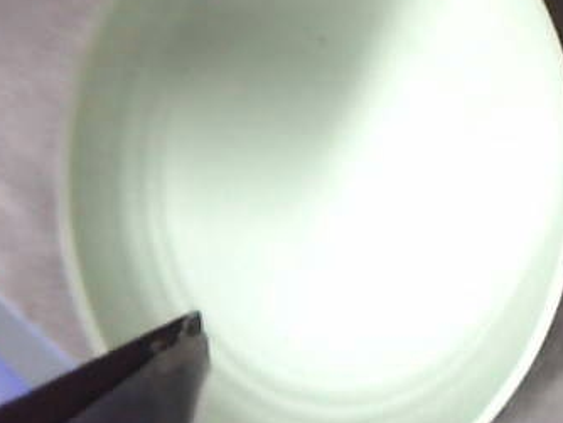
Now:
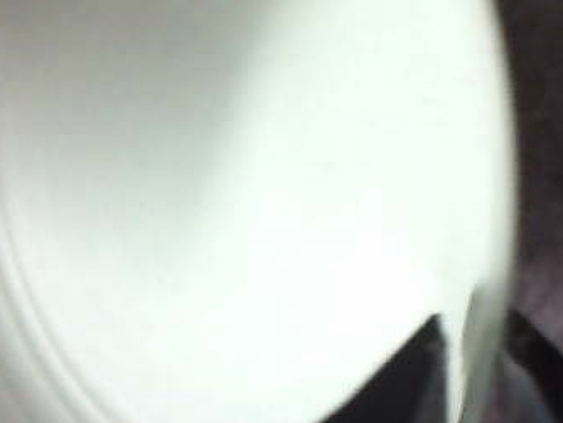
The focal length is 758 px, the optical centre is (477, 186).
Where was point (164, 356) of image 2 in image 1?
[267, 310]
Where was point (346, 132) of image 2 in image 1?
[406, 138]
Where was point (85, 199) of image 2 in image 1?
[212, 202]
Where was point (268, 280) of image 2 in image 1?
[349, 245]
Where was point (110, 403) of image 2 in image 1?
[222, 352]
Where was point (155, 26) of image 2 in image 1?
[275, 79]
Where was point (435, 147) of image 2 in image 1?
[466, 142]
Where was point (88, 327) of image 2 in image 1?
[208, 296]
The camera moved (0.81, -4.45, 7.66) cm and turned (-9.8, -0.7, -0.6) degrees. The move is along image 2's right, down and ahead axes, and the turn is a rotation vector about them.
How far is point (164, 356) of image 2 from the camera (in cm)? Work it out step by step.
Match in image 1: (267, 310)
Lens distortion: small
Corrected for the turn = (267, 310) rotated by (9.8, 0.7, 0.6) degrees = (279, 177)
Parallax in y = 177 − 356 = -179 px
Pixels from centre = 177 − 186 = -9 px
Depth = (focal length × move down − pixels from centre × move ahead) ÷ parallax = (758 × (-4.45) − (-9) × 7.66) ÷ (-179) = (-3373.1 − (-68.94)) ÷ (-179) = -3304.16 ÷ (-179) = 18.5 cm
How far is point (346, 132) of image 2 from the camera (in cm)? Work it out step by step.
Match in image 1: (406, 138)
Lens distortion: small
Corrected for the turn = (406, 138) rotated by (9.8, 0.7, 0.6) degrees = (415, 4)
Parallax in y = 4 − 132 = -128 px
Pixels from centre = 4 − 186 = -182 px
Depth = (focal length × move down − pixels from centre × move ahead) ÷ parallax = (758 × (-4.45) − (-182) × 7.66) ÷ (-128) = (-3373.1 − (-1394.12)) ÷ (-128) = -1978.98 ÷ (-128) = 15.5 cm
